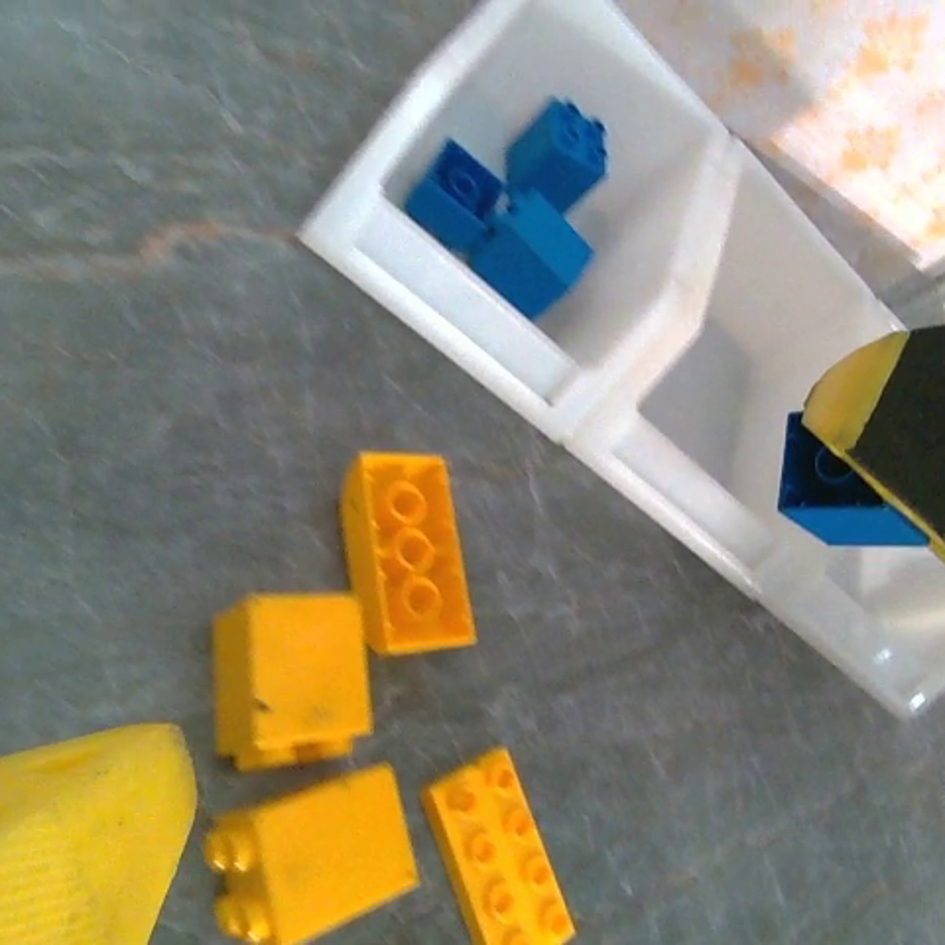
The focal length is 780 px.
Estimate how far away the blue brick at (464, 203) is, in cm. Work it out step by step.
True span ≈ 3.3 cm
Edges: (425, 176), (488, 220)
Span in pixels = √((488 - 425)² + (220 - 176)²) = 77 px
Depth = focal length · true span / span in pixels = 780 · 3.3 / 77 = 33.4 cm
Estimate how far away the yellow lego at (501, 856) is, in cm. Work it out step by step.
True span ≈ 3.3 cm
Edges: (450, 875), (543, 841)
Span in pixels = √((543 - 450)² + (875 - 841)²) = 99 px
Depth = focal length · true span / span in pixels = 780 · 3.3 / 99 = 26.0 cm
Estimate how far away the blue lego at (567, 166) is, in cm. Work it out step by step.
True span ≈ 4.0 cm
Edges: (526, 130), (592, 188)
Span in pixels = √((592 - 526)² + (188 - 130)²) = 88 px
Depth = focal length · true span / span in pixels = 780 · 4.0 / 88 = 35.5 cm
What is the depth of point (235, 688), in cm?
20.5
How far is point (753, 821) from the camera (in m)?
0.337
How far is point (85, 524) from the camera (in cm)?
21.2
